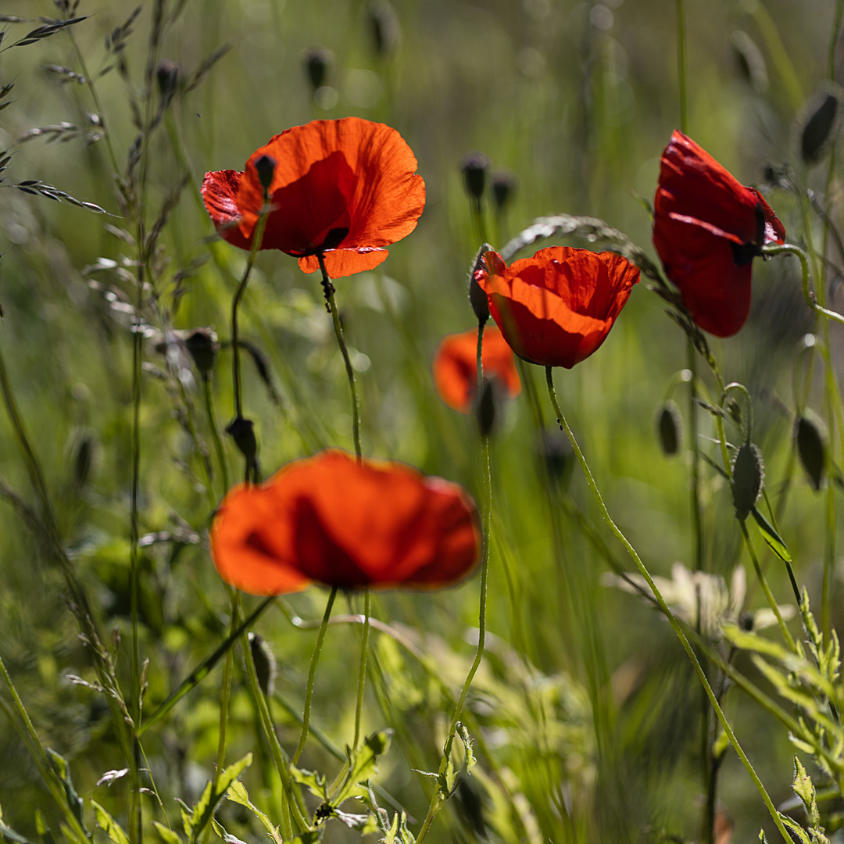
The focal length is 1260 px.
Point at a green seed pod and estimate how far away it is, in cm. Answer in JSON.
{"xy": [812, 447], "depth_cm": 36.3}
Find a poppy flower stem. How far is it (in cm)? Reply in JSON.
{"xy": [345, 355], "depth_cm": 30.1}
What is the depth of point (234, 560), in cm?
25.7
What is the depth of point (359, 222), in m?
0.328
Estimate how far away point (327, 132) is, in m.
0.313
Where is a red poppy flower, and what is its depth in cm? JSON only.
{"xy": [345, 528], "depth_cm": 25.5}
